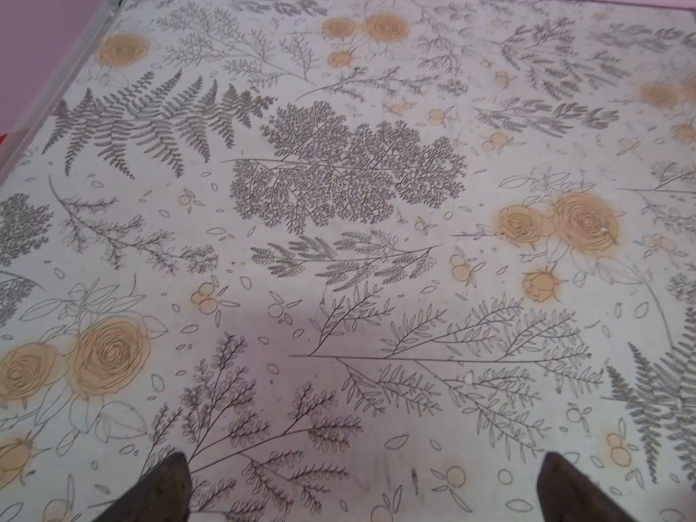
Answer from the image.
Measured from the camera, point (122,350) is 0.188m away.
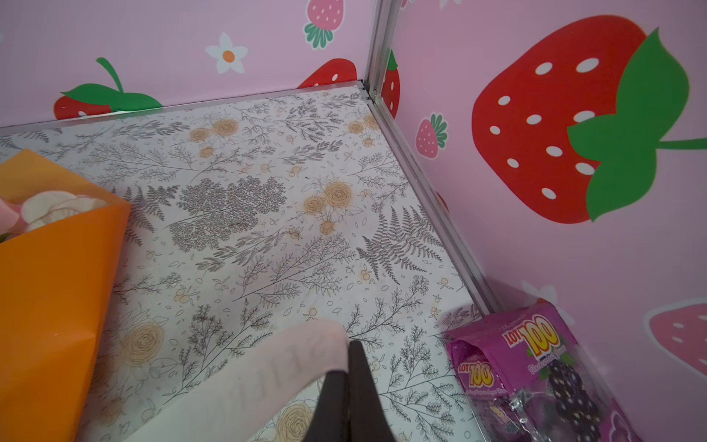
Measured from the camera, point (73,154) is 0.359m away.
